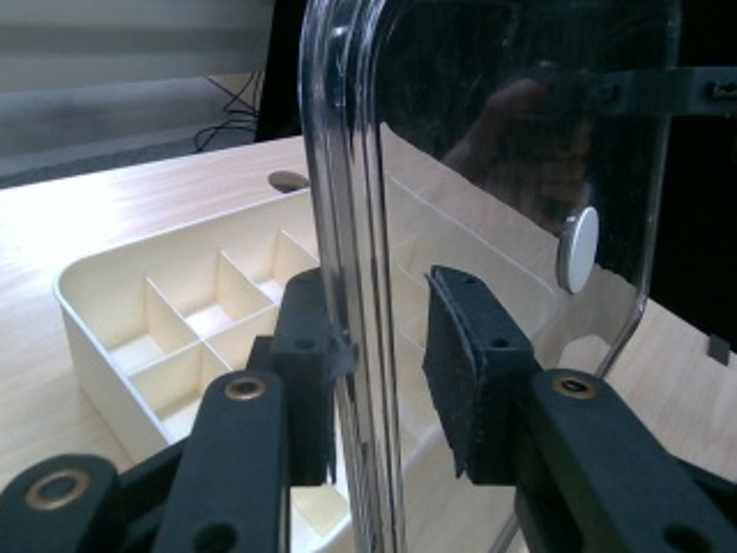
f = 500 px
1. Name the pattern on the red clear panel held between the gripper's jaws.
The panel is colourless and has no pattern
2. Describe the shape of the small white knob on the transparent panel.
Round, like a disc
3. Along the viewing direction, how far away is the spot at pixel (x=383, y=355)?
8.6 cm
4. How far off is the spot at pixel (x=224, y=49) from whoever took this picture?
170.2 cm
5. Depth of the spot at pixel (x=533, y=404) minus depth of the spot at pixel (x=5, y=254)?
-27.6 cm
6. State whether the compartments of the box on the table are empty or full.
They look empty
